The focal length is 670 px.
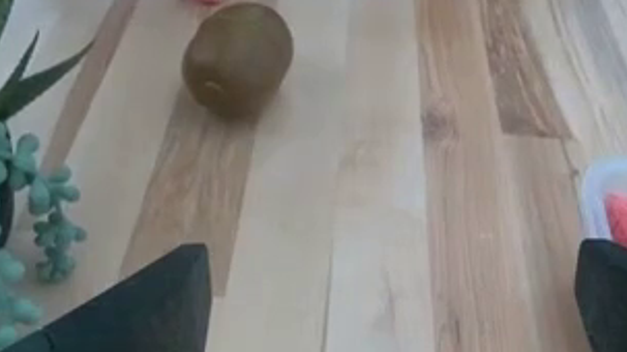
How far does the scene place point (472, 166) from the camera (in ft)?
1.122

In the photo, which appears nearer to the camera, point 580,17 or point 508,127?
point 508,127

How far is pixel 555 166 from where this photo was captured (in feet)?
1.132

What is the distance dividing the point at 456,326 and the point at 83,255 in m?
0.161

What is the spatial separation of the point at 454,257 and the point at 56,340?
247 mm

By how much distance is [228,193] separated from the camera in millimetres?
322

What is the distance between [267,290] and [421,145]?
118 mm

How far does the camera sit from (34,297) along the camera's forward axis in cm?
27.9

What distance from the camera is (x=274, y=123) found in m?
0.357

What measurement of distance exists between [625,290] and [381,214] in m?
0.228

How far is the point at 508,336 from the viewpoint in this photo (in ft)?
0.907

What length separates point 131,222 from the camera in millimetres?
308

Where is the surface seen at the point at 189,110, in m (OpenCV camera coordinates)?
(-0.066, -0.035, 0.361)

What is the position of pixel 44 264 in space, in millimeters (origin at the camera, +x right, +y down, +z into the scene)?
(-111, 36, 282)

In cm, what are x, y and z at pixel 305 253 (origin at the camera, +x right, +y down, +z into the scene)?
(-0.3, 3.4, 30.0)

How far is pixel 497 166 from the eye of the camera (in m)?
0.343

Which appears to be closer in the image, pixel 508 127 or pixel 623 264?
pixel 623 264

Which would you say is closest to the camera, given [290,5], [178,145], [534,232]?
[534,232]

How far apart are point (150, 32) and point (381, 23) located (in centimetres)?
14.4

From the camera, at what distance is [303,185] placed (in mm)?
329

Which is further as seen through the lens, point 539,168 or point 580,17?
point 580,17

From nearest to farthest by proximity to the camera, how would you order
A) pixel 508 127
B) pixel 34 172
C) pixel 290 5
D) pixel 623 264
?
pixel 623 264 < pixel 34 172 < pixel 508 127 < pixel 290 5

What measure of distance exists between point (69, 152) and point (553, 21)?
1.023 ft
